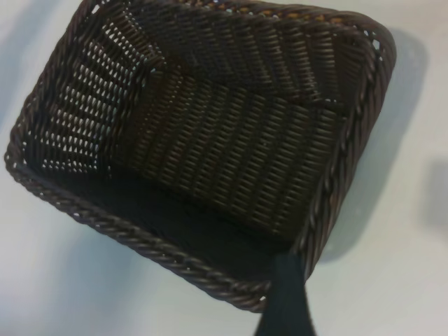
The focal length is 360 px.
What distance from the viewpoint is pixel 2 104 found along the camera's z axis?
0.439 metres

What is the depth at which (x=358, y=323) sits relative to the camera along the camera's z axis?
0.797ft

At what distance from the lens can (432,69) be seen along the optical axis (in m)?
0.282

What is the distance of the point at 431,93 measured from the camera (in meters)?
0.277

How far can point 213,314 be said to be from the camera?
0.294m

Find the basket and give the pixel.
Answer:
(144, 242)
